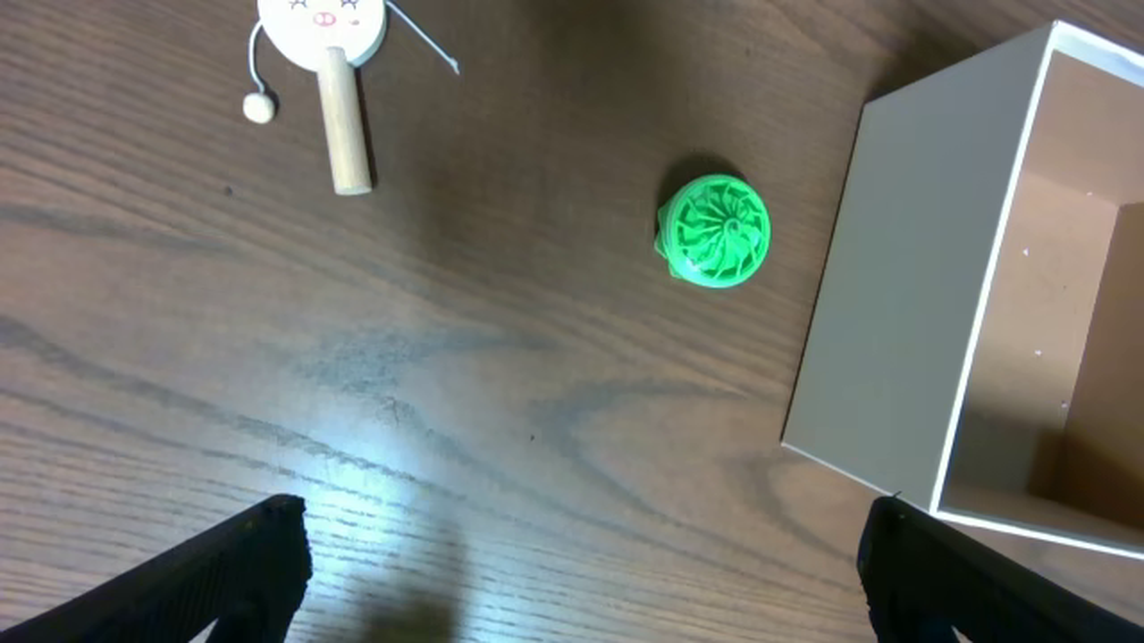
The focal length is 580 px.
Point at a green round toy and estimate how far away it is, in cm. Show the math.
Position in the image: (712, 240)
Edge pixels: (713, 175), (713, 286)
Size in pixels = 286 - 175 = 111 px
True size ≈ 5.1 cm
Depth = focal length * true size / size in pixels = 580 * 5.1 / 111 = 26.6 cm
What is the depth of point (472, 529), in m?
0.276
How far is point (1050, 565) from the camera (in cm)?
35.0
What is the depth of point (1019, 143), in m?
0.209
